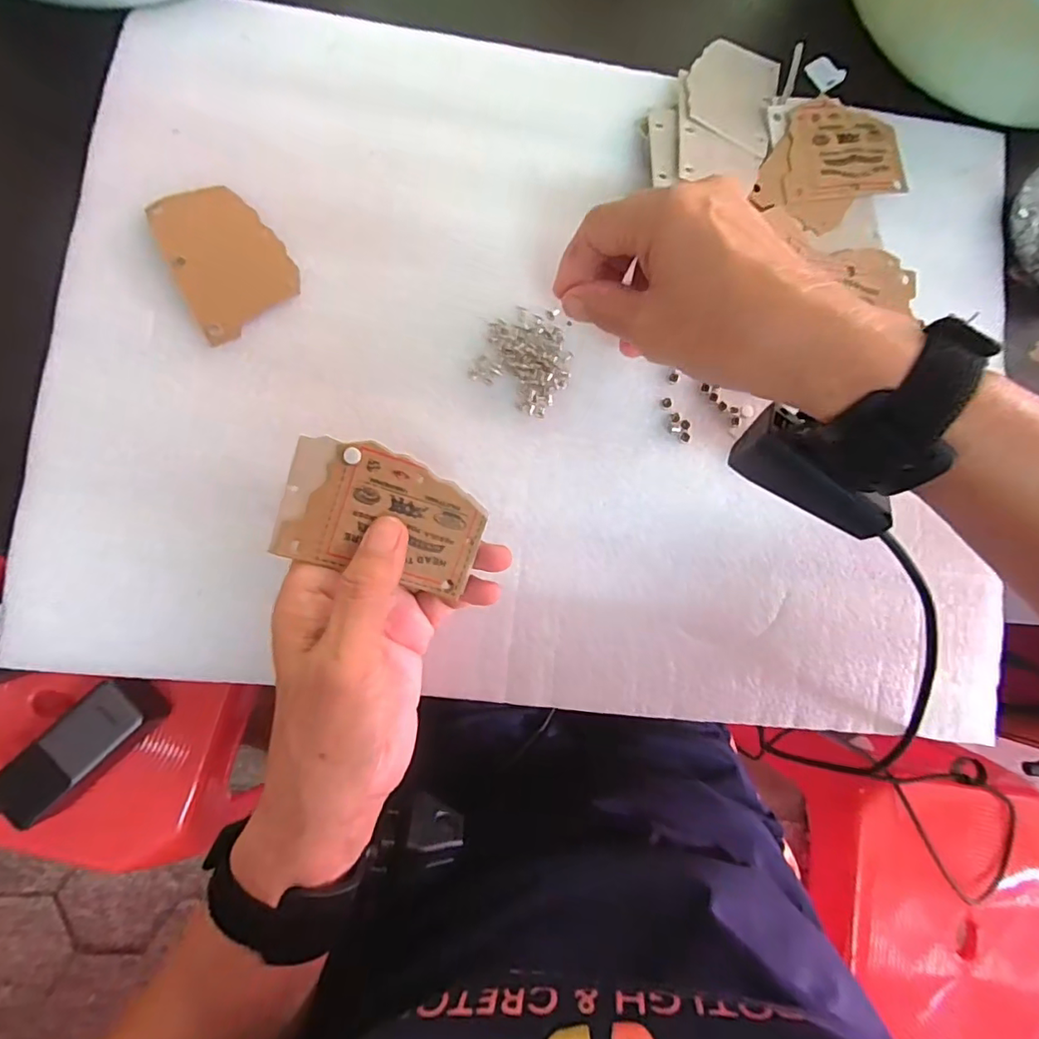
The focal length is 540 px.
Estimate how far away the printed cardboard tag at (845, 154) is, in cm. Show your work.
Endpoints: (786, 154), (900, 155)
Physical size ≈ 6.6 cm
Size in pixels = √((900 − 786)² + (155 − 154)²) = 114 px
Distance from the camera = focal length × physical size ÷ size in pixels = 540 × 6.6 ÷ 114 = 31.3 cm
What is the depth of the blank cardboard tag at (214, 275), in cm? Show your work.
Endpoints: (164, 197), (239, 337)
Physical size ≈ 8.1 cm
Size in pixels = √((239 − 164)² + (337 − 197)²) = 159 px
Distance from the camera = focal length × physical size ÷ size in pixels = 540 × 8.1 ÷ 159 = 27.5 cm
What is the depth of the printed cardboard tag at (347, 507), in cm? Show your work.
Endpoints: (285, 488), (480, 542)
Physical size ≈ 8.7 cm
Size in pixels = √((480 − 285)² + (542 − 488)²) = 202 px
Distance from the camera = focal length × physical size ÷ size in pixels = 540 × 8.7 ÷ 202 = 23.3 cm
